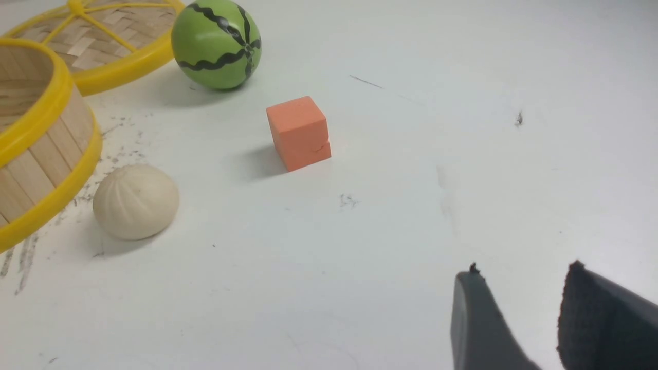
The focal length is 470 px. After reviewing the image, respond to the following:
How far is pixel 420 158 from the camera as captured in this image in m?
0.337

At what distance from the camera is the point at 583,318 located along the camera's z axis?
0.318 feet

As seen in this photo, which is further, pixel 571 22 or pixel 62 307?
pixel 571 22

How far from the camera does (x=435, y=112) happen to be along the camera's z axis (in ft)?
1.233

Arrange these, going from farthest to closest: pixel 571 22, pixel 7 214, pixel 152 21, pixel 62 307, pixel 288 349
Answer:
pixel 152 21, pixel 571 22, pixel 7 214, pixel 62 307, pixel 288 349

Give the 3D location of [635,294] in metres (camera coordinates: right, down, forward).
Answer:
(0.146, 0.050, 0.230)

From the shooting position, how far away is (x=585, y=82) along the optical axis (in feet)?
1.258

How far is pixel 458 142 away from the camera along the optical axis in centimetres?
34.6

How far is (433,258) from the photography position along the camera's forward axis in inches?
10.79

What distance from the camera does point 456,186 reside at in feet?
1.029

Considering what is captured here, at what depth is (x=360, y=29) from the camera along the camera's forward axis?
0.495 meters

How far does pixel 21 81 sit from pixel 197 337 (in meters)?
0.317

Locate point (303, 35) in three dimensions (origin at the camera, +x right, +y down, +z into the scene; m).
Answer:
(-0.038, -0.169, 0.499)

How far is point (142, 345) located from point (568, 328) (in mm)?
220

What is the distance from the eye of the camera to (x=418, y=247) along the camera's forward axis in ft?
0.921

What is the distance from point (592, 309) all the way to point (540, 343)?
0.514 ft

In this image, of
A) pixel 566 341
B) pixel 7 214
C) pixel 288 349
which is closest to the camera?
pixel 566 341

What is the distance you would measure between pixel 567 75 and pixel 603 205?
0.152 meters

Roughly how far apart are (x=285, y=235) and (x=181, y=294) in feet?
0.231

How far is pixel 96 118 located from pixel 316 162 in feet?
0.716

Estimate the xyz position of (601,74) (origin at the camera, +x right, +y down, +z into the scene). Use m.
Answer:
(0.219, -0.099, 0.390)

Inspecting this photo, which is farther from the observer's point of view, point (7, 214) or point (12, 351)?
point (7, 214)
